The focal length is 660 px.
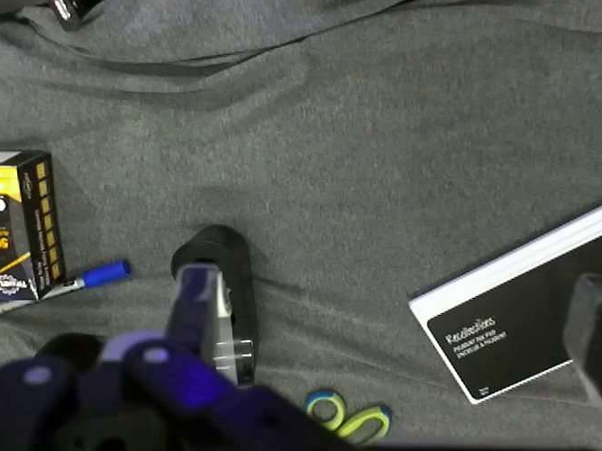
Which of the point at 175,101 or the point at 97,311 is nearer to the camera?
the point at 175,101

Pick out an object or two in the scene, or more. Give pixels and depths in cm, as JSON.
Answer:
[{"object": "blue pen", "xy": [100, 275], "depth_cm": 65.4}, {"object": "glove box", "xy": [1, 205], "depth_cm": 58.9}]

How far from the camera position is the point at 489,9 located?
0.55 meters

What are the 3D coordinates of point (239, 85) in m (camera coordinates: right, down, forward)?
(-0.055, -0.125, 0.584)

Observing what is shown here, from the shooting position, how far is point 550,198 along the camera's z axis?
0.60 metres

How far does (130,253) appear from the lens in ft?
2.14

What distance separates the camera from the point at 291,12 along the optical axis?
0.55 meters

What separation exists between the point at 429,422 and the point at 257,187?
30.7 centimetres

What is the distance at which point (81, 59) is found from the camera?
0.59 meters

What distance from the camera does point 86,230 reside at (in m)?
0.65

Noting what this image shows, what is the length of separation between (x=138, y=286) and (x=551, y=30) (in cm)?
44.7

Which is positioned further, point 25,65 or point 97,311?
point 97,311

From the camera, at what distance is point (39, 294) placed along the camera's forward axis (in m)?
0.62

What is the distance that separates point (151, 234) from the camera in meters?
0.64

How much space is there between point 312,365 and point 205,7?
1.196 ft

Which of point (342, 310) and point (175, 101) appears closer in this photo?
point (175, 101)

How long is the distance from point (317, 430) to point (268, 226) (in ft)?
1.78

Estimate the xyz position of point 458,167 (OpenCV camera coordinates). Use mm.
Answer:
(140, -52, 596)
